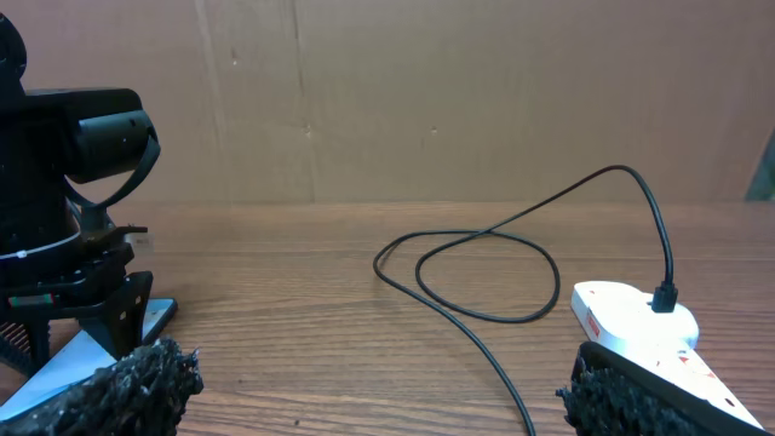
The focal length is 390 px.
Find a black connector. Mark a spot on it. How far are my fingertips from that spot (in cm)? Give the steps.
Where the fingertips would meet: pixel (383, 361), depth ≈ 9.5 cm
Black connector: pixel (666, 292), depth ≈ 29.4 cm
Ahead = object depth - fingertip depth = 29.4 - 9.5 = 19.9 cm
Right of the fingertips ≈ 21.4 cm
Down from the fingertips ≈ 2.2 cm
Total distance = √(ahead² + right² + down²) = √(19.9² + 21.4² + 2.2²) = 29.3 cm
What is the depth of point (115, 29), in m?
0.564
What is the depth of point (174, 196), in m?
0.672
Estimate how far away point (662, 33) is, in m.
0.506
